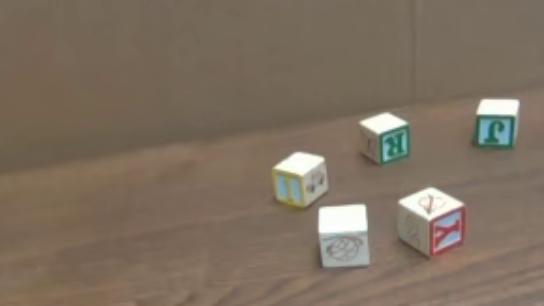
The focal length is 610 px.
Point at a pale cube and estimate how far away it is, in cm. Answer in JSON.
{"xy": [432, 214], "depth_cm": 37.8}
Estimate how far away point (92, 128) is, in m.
0.635
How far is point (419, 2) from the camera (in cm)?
55.8
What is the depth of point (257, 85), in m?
0.603
